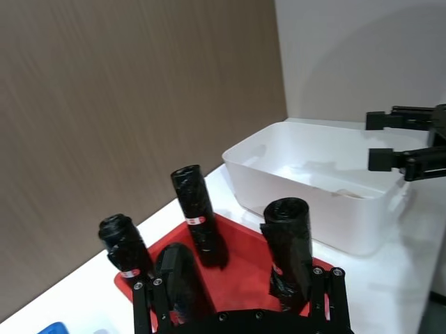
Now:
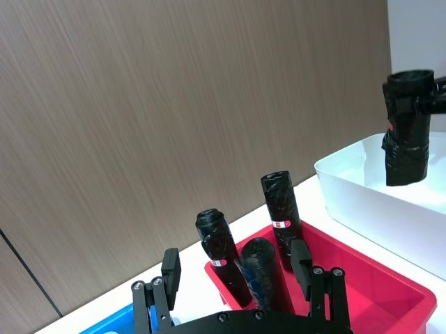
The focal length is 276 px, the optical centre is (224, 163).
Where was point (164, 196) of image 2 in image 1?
[56, 205]
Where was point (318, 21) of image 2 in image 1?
[216, 11]
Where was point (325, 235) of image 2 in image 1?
[238, 225]
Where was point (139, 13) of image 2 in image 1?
out of view
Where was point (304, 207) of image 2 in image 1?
[216, 198]
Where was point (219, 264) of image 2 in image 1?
[131, 274]
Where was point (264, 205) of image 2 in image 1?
[174, 200]
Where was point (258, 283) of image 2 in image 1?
[178, 293]
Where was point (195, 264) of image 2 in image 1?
[102, 277]
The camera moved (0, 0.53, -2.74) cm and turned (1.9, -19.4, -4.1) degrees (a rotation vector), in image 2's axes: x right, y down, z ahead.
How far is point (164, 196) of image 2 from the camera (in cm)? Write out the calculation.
Same point in image 1: (56, 205)
Lens distortion: small
Corrected for the turn = (56, 205) rotated by (-1.9, 19.4, 4.1) degrees = (163, 201)
Shift in y = 201 - 196 = 5 px, too small to triangulate
Depth ≈ 55.6 cm
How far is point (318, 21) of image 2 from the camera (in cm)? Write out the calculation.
Same point in image 1: (216, 11)
Lens distortion: small
Corrected for the turn = (216, 11) rotated by (-1.9, 19.4, 4.1) degrees = (323, 18)
Shift in x = 323 - 318 = 5 px, too small to triangulate
Depth ≈ 65.0 cm
